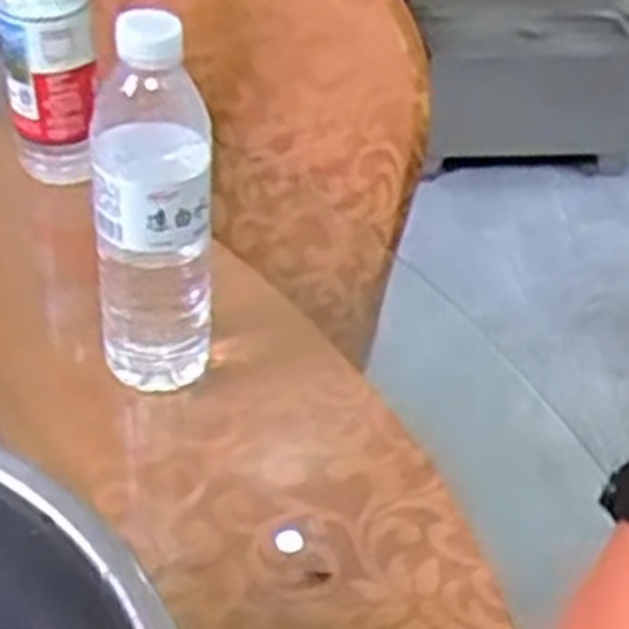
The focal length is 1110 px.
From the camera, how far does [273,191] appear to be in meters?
0.873

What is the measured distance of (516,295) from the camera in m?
1.999

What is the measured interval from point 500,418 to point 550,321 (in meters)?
0.247

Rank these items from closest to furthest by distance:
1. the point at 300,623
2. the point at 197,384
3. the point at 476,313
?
the point at 300,623, the point at 197,384, the point at 476,313

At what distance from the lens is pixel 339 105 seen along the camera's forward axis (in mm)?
830

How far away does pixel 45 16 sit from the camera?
0.751 metres

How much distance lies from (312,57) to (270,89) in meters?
0.043

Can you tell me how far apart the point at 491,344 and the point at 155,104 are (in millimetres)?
1381

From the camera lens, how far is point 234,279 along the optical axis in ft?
2.508

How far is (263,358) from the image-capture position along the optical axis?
0.703m

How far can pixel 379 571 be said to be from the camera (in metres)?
0.572

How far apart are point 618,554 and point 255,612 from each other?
0.692 feet

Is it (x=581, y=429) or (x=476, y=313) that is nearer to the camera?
(x=581, y=429)

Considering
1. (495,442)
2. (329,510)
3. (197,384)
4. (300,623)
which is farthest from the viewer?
(495,442)

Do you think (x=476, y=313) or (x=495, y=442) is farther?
(x=476, y=313)

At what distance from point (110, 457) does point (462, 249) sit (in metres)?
1.531

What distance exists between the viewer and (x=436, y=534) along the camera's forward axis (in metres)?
0.595

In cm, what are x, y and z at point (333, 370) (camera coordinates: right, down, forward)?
(1.2, 3.6, 69.9)

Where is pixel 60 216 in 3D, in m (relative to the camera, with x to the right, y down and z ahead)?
(-0.187, -0.070, 0.827)

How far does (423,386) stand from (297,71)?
3.585 ft

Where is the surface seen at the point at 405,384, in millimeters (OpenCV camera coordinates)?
(153, 119, 1863)

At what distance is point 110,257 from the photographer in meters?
0.606

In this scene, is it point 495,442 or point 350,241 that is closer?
point 350,241
